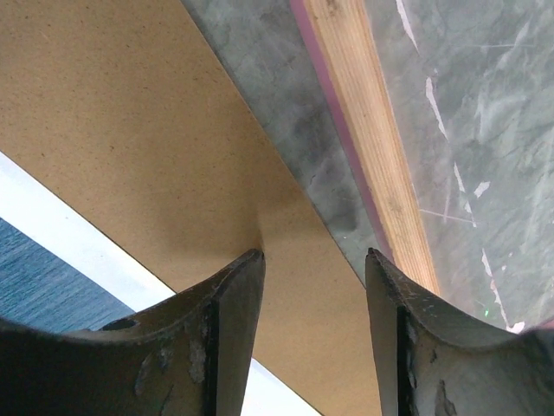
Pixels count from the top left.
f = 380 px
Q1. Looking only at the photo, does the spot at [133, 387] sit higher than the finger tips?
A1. No.

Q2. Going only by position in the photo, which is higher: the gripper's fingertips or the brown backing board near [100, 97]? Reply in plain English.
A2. The brown backing board near [100, 97] is higher in the photo.

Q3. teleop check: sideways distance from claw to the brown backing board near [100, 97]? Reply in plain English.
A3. Seen from the wrist camera, the brown backing board near [100, 97] is offset from the fingertips by 0.060m left.

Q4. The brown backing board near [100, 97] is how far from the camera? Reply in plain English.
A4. The camera is separated from the brown backing board near [100, 97] by 0.107m.

